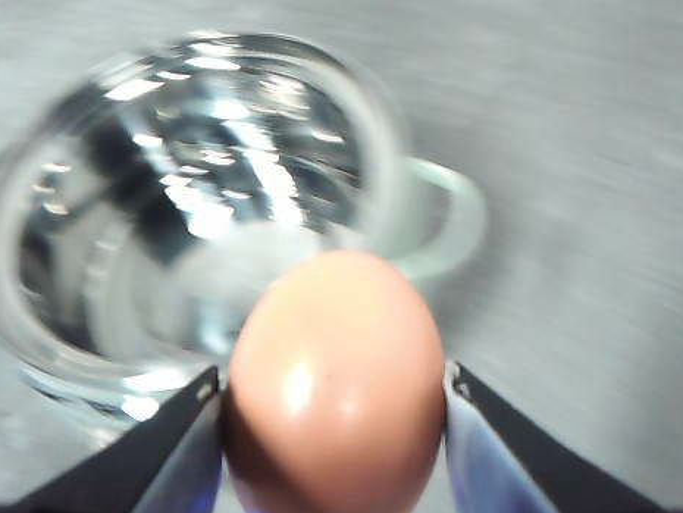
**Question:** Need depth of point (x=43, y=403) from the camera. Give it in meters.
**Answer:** About 0.445 meters.

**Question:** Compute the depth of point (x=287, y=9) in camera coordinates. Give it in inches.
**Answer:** About 25.4 inches.

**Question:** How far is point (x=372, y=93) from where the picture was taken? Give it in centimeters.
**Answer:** About 34.8 centimeters.

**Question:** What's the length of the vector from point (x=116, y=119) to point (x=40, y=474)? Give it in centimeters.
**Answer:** About 22.7 centimeters.

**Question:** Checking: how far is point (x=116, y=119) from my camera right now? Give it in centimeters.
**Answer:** About 40.4 centimeters.

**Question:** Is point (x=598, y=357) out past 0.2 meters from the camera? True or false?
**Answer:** True.

